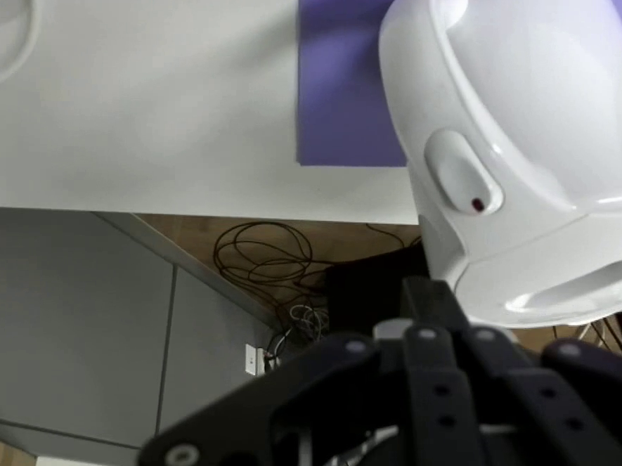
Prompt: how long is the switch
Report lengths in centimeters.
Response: 4

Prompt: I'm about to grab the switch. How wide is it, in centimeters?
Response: 2

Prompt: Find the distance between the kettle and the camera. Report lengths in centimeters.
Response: 21

